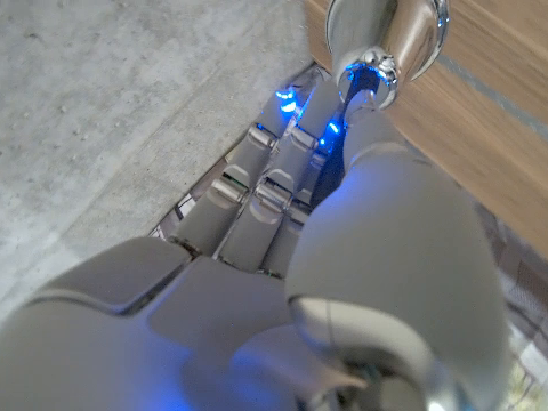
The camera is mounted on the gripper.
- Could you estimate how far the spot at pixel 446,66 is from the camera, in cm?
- 39.0 cm.
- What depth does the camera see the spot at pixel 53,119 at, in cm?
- 39.6 cm.
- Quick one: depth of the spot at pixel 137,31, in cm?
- 39.6 cm.
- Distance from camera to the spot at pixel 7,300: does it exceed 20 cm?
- Yes.
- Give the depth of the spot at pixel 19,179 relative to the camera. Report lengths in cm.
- 42.1 cm.
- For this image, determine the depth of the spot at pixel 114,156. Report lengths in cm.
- 50.6 cm.
